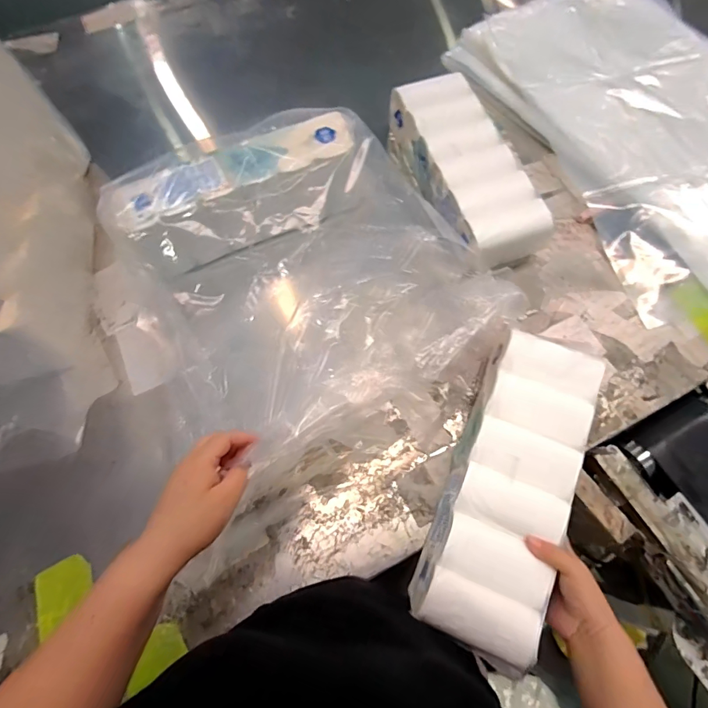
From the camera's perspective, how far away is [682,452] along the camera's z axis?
23.38 inches

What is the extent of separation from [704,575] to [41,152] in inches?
44.80

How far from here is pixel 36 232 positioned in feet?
2.100

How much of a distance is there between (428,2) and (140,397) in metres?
1.331

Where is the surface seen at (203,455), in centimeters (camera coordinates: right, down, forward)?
(-13.6, 9.3, 38.2)

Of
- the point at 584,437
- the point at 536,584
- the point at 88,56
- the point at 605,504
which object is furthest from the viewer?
the point at 88,56

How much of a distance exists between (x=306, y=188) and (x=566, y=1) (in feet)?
2.529

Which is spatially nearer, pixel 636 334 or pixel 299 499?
pixel 299 499

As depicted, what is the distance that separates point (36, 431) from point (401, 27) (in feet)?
4.571

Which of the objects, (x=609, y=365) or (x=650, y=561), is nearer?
(x=650, y=561)

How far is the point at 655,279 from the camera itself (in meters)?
0.695

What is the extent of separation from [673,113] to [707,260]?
304mm

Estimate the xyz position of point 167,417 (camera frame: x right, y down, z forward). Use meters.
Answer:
(-0.277, 0.096, 0.628)

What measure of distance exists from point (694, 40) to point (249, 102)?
0.895 meters

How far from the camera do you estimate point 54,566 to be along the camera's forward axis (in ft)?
1.822

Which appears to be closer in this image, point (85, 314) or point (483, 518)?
point (483, 518)

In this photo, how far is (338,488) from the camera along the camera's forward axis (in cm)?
58.4

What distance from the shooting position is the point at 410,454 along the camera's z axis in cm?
59.9

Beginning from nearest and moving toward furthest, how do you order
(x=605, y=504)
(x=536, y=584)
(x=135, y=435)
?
(x=536, y=584)
(x=605, y=504)
(x=135, y=435)

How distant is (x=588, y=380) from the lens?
53.5 centimetres

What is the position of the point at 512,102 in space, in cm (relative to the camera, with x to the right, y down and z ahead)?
(30.7, -48.4, 81.3)

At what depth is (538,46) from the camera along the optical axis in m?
0.855

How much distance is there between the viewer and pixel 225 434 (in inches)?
15.95
